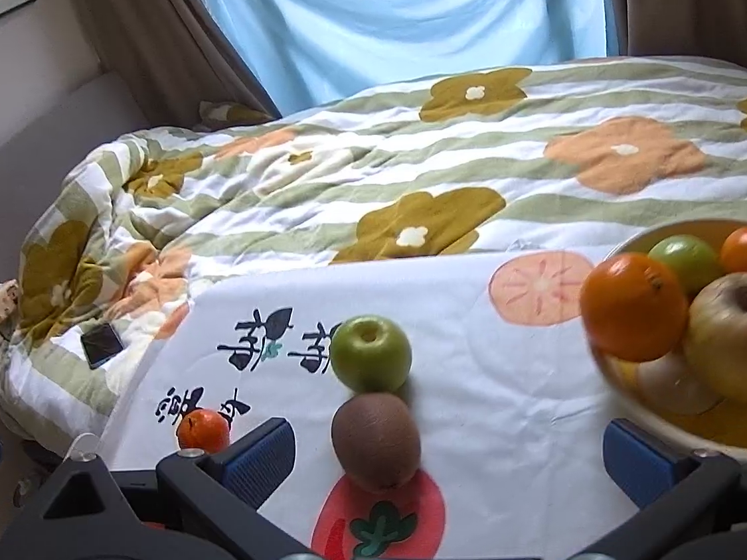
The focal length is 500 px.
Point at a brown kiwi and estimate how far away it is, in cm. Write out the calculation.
Position in the image: (374, 430)
Endpoints: (338, 459), (415, 424)
Apparent size = √((415 − 338)² + (459 − 424)²) = 85 px
Real size ≈ 4.8 cm
Distance = focal length × real size ÷ apparent size = 500 × 4.8 ÷ 85 = 28.2 cm
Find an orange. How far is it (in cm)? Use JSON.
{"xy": [632, 301], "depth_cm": 24.0}
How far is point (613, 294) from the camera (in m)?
0.246
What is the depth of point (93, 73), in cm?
128.6
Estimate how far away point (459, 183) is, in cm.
84.7
